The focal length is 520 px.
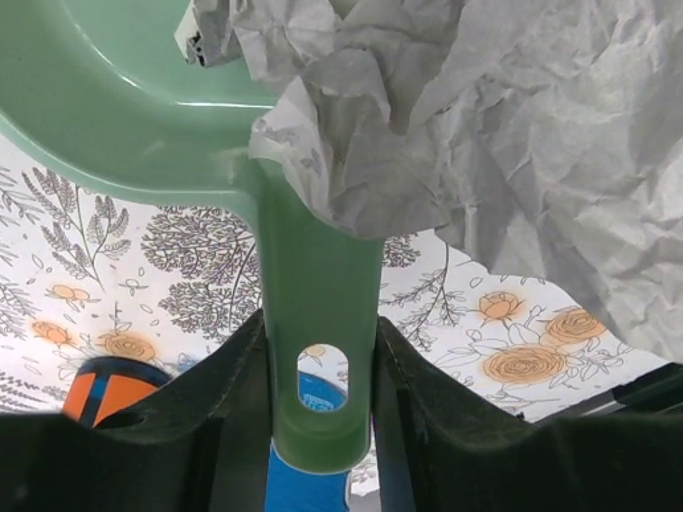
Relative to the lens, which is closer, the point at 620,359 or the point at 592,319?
the point at 592,319

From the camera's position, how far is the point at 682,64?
3.58 inches

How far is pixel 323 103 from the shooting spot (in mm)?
97

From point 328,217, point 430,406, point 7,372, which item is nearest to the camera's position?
point 430,406

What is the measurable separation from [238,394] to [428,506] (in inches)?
1.57

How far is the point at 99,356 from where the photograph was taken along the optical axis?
0.280 metres

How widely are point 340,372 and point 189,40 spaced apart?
200 mm

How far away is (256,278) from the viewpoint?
0.217 metres

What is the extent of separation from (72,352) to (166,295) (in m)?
0.092

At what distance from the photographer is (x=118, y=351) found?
0.274 m

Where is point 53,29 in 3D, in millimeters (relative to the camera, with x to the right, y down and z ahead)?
(-63, -50, 112)

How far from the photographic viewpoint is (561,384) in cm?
27.3

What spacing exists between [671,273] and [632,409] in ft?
0.799

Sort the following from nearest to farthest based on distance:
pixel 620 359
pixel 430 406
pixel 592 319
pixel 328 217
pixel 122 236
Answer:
pixel 430 406
pixel 328 217
pixel 122 236
pixel 592 319
pixel 620 359

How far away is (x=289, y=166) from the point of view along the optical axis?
103 mm

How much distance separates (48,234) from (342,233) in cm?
14.9

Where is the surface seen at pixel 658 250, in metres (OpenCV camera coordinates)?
(0.058, -0.001, 0.095)

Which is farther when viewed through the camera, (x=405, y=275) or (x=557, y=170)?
(x=405, y=275)

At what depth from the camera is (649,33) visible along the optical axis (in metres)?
0.095

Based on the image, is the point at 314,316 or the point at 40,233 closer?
the point at 314,316

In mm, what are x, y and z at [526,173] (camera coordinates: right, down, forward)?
(35, -16, 100)

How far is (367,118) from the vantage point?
0.097 metres

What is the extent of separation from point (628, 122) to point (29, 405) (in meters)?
0.384
